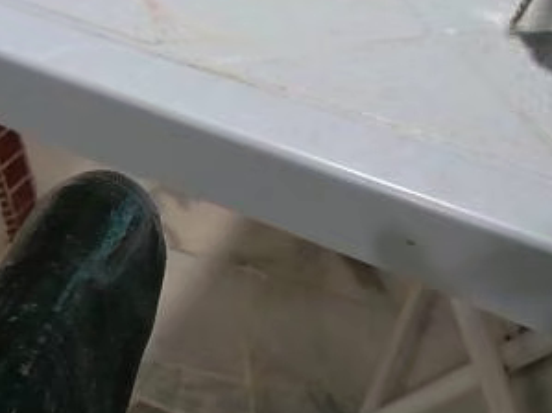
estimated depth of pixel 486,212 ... 255 mm
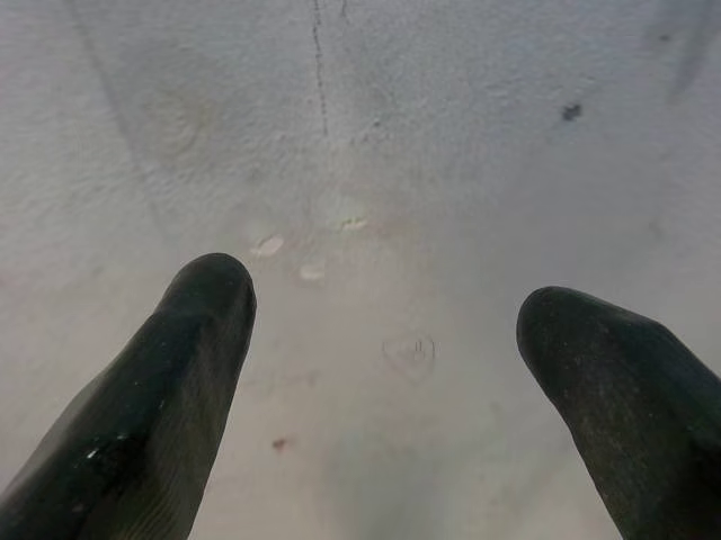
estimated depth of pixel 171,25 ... 168 mm
